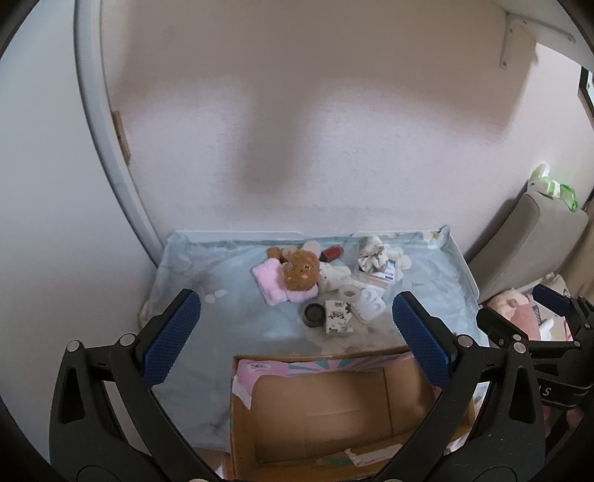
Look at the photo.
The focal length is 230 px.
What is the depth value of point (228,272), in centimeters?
About 45.9 cm.
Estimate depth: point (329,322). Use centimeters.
About 39.8 cm.
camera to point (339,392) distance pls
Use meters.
About 0.324 m.
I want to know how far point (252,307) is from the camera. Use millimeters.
About 422 mm.
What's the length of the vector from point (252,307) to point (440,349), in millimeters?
About 391 mm.
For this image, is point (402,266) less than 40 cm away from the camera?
No.
